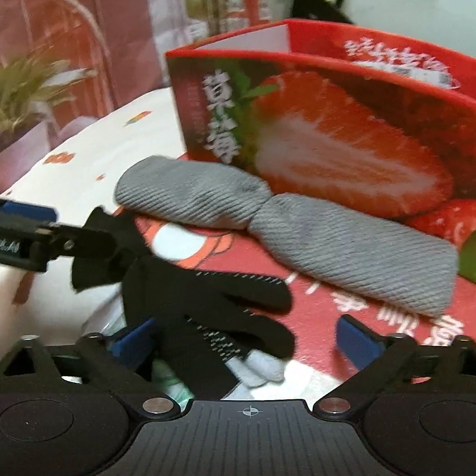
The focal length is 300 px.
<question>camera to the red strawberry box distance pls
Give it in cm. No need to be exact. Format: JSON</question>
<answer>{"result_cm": 14}</answer>
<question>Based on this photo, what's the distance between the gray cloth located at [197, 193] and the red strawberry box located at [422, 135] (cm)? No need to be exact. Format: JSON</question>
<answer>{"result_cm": 17}</answer>
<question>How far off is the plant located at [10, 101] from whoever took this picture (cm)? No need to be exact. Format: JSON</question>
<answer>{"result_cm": 30}</answer>
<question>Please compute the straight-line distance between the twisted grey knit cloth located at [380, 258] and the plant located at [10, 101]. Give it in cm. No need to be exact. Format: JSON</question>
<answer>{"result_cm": 50}</answer>
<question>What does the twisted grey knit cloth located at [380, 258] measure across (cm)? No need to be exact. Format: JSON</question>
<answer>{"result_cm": 5}</answer>
